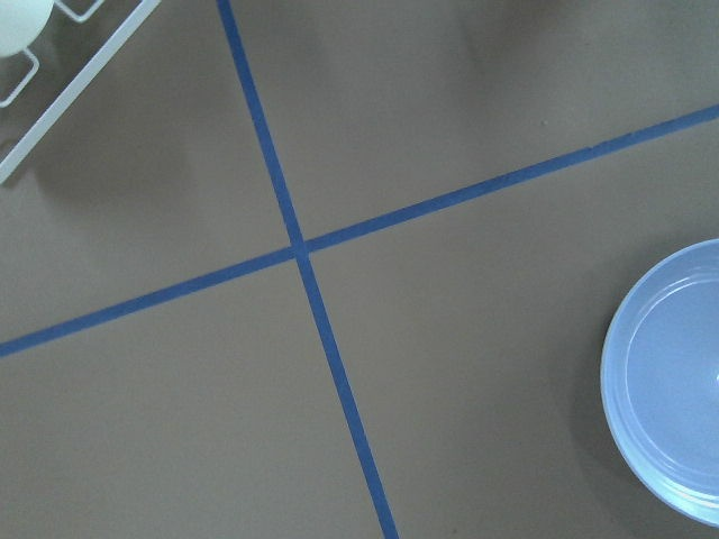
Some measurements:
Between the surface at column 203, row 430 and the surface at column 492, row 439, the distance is 0.222 m.
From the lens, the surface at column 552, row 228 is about 0.408 m away.
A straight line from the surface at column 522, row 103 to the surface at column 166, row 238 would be 0.301 m long.
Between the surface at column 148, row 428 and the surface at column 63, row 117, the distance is 0.257 m.
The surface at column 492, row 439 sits 0.399 m from the camera.
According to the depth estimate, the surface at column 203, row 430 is 0.402 m from the camera.
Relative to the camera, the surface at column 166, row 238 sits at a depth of 0.412 m.
